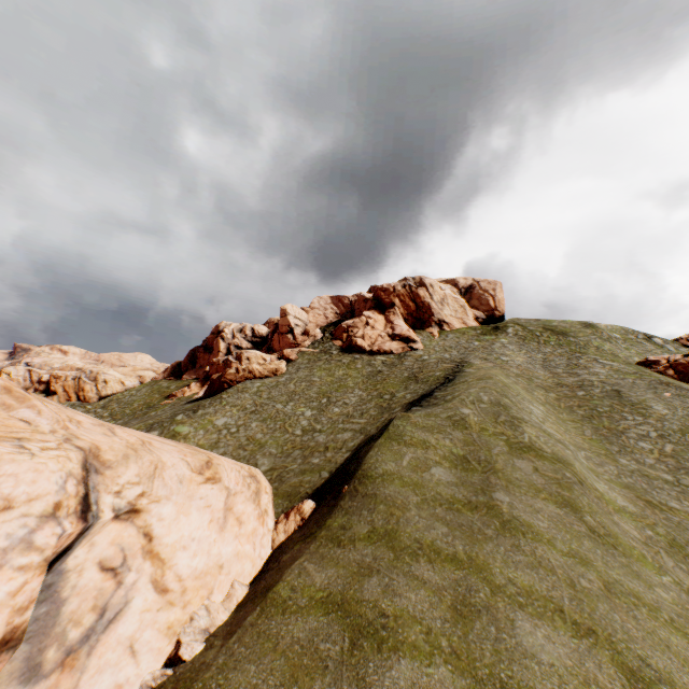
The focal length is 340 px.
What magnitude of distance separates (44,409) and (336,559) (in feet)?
34.0

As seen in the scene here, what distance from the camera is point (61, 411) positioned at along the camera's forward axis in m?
11.3

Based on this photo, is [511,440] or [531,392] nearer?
[511,440]

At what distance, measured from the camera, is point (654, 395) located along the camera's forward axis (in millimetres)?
32094

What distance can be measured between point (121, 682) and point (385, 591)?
7.05 m

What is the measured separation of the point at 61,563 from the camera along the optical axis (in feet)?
27.5

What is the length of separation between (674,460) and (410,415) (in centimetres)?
1724

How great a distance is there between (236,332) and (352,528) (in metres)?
60.7

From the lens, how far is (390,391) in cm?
3872

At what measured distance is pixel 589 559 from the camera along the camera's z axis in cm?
1220

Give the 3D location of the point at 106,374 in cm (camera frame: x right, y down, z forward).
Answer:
(-4465, 554, 6450)

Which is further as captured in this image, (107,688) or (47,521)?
(107,688)

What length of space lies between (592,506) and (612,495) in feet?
9.66

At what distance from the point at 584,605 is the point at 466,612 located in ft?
12.3

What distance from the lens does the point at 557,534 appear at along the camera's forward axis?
13117mm

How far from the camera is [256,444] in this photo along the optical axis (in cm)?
3145

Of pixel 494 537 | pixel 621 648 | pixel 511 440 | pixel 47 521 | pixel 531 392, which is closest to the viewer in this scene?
pixel 47 521

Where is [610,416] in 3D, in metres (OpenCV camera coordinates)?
(22.02, 5.92, 28.47)

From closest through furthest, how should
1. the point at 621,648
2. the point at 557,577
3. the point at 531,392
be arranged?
the point at 621,648, the point at 557,577, the point at 531,392

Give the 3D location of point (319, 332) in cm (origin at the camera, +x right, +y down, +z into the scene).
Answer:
(-465, -228, 6334)

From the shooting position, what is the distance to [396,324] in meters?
57.1

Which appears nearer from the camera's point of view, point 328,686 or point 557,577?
point 328,686

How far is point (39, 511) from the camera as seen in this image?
24.7 ft
